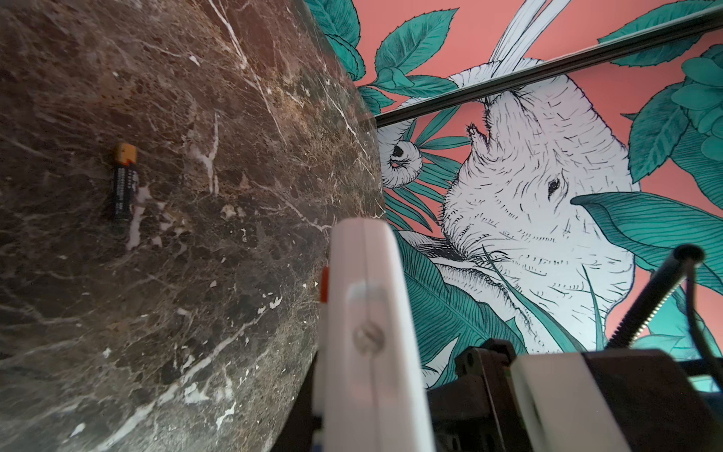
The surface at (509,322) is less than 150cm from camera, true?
Yes.

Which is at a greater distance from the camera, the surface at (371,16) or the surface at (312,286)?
surface at (371,16)

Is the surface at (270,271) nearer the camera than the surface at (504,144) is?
Yes.

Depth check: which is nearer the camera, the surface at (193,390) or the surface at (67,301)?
surface at (67,301)

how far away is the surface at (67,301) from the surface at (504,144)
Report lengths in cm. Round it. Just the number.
92

